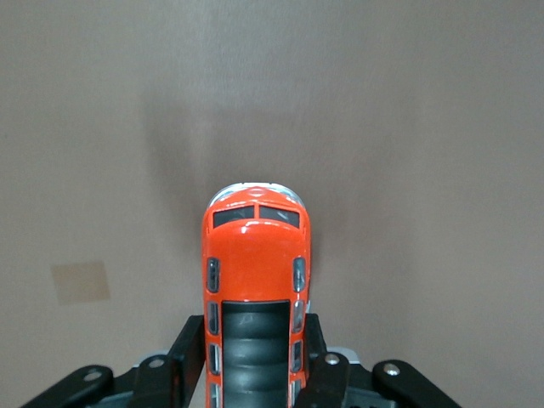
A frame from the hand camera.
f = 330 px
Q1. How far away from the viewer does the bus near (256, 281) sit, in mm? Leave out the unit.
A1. 134

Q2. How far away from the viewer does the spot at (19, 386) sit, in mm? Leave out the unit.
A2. 180

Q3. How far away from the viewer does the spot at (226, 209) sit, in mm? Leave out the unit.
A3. 133

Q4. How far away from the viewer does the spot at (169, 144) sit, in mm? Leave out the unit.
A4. 165

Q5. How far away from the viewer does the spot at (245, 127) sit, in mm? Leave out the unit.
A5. 165

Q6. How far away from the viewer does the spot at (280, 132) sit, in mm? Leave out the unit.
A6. 166

